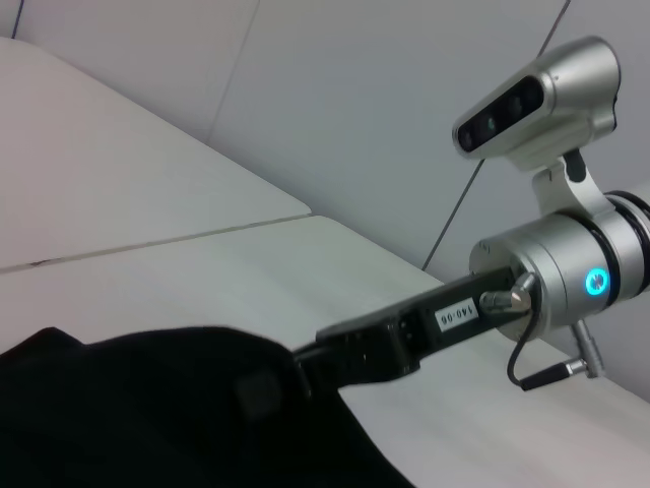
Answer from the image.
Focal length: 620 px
From the camera, how far is the spot at (531, 17)?
Options: 758 mm | 207 mm | 396 mm
758 mm
Please identify which of the spot at (221, 307) and the spot at (602, 314) is nearest the camera.
Options: the spot at (602, 314) | the spot at (221, 307)
the spot at (221, 307)
How far is the spot at (122, 185) from where the picture was taken?
Options: 645 mm | 1066 mm
645 mm
Quick one: depth of the spot at (336, 68)?
Options: 479 mm | 149 mm | 858 mm | 267 mm
858 mm
Which is closer to where the photo was taken from, the spot at (355, 230) or the spot at (391, 331)?
Options: the spot at (355, 230) | the spot at (391, 331)
the spot at (391, 331)
Say how far the spot at (391, 331) is from the spot at (602, 314).
Options: 538 mm | 983 mm | 1796 mm | 3281 mm
538 mm
Estimate the distance that separates the spot at (336, 68) and the spot at (355, 230).
Options: 37 mm | 226 mm | 67 mm | 123 mm
226 mm
